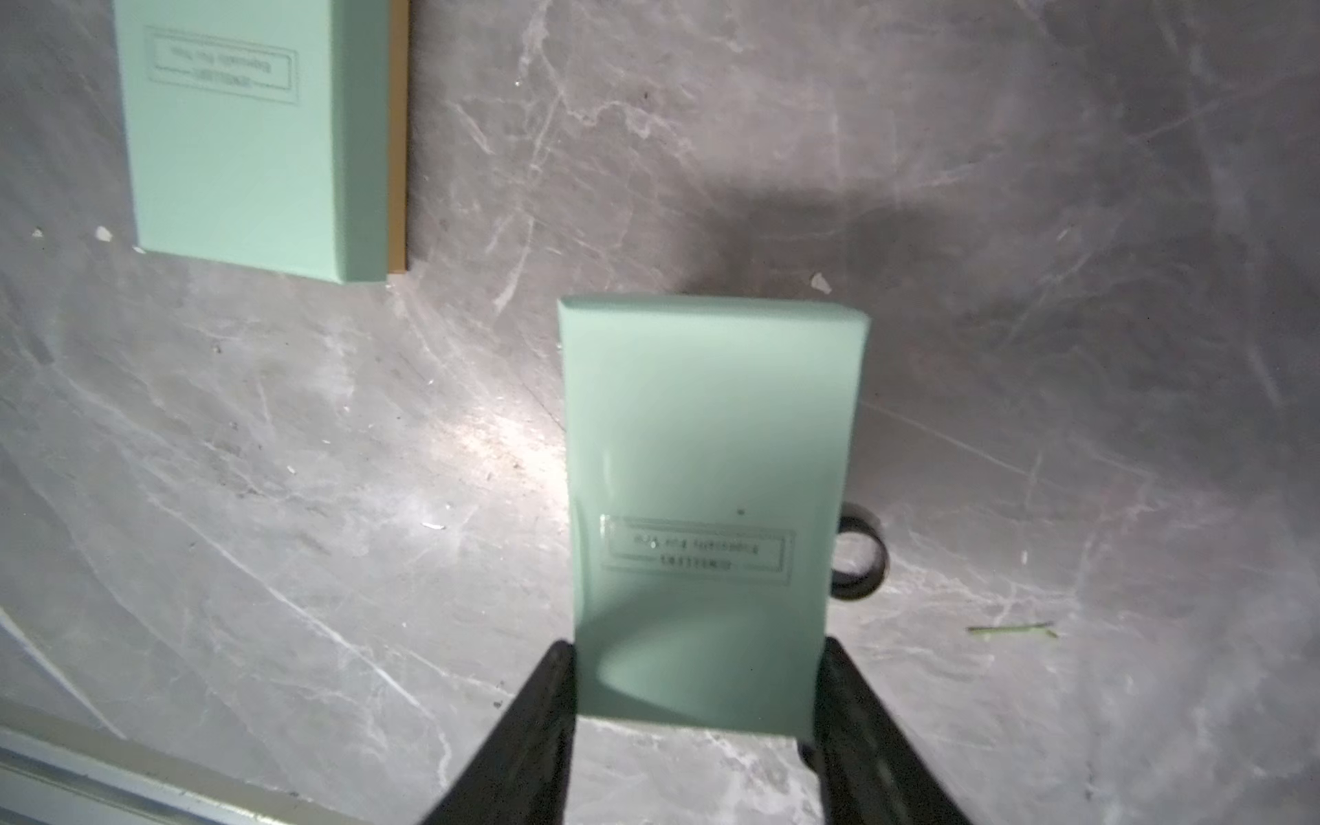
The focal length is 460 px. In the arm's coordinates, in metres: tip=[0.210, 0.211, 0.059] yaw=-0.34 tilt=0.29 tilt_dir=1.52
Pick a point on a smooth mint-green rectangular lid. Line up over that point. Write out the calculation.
Smooth mint-green rectangular lid: at (708, 388)
Where the gripper would land: (682, 668)
Gap right in the picture: about 0.005 m
Gap up in the picture: about 0.056 m
Picture right, in the arm's axes = (cos(yaw), sin(yaw)) = (cos(-0.34), sin(-0.34)) = (0.943, -0.333)
Picture up, in the arm's axes = (-sin(yaw), cos(yaw)) = (0.333, 0.943)
Move = gap right * picture right + gap up * picture up = 0.005 * (0.943, -0.333) + 0.056 * (0.333, 0.943) = (0.023, 0.051) m
Target = tip + move = (0.210, 0.211) + (0.023, 0.051) = (0.233, 0.262) m
Length of the move = sqrt(0.023^2 + 0.051^2) = 0.056 m
Lined up to begin with (within 0.02 m)? 0.056 >= 0.02, so no
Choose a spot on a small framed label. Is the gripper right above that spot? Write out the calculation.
Small framed label: at (213, 64)
Where the gripper would land: (682, 668)
Gap right in the picture: about -0.103 m
Gap up in the picture: about 0.115 m
Picture right, in the arm's axes = (cos(yaw), sin(yaw)) = (cos(-0.34), sin(-0.34)) = (0.943, -0.333)
Picture up, in the arm's axes = (-sin(yaw), cos(yaw)) = (0.333, 0.943)
Move = gap right * picture right + gap up * picture up = -0.103 * (0.943, -0.333) + 0.115 * (0.333, 0.943) = (-0.059, 0.143) m
Target = tip + move = (0.210, 0.211) + (-0.059, 0.143) = (0.151, 0.354) m
Length of the move = sqrt((-0.059)^2 + 0.143^2) = 0.155 m
Lined up (within 0.02 m)? 0.155 >= 0.02, so no
